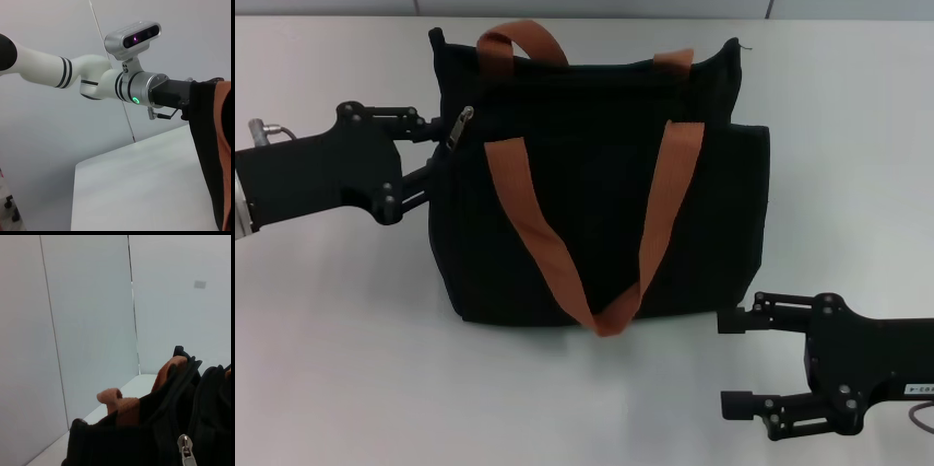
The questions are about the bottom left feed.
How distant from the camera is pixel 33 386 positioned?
1.665 feet

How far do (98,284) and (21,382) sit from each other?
335 millimetres

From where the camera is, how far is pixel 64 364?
1.925ft

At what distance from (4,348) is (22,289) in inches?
4.14

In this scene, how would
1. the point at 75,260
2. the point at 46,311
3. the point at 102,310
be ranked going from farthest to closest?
the point at 102,310 > the point at 75,260 > the point at 46,311

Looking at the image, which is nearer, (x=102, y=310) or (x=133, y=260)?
(x=102, y=310)

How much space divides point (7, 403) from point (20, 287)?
0.616 feet

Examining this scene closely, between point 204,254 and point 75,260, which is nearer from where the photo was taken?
point 75,260

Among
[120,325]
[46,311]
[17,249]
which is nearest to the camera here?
[17,249]

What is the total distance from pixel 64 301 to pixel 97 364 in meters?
0.190

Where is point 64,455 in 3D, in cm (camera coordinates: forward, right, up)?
(51.5, -9.0, -18.5)

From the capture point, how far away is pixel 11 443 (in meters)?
0.463

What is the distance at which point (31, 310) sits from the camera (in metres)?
0.500

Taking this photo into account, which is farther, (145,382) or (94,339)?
(145,382)

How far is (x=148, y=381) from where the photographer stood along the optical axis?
87.1 centimetres

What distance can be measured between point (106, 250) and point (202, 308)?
31.2 cm

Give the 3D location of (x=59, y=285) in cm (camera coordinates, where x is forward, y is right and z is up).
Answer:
(57.0, -11.0, 12.7)

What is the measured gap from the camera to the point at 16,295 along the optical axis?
0.469 m

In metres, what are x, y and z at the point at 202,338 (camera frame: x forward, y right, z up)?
(0.857, 0.250, 0.035)

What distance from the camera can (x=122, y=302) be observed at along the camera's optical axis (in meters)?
0.835

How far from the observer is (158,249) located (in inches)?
33.06

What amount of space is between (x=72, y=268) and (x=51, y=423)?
317 mm

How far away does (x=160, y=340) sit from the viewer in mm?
906
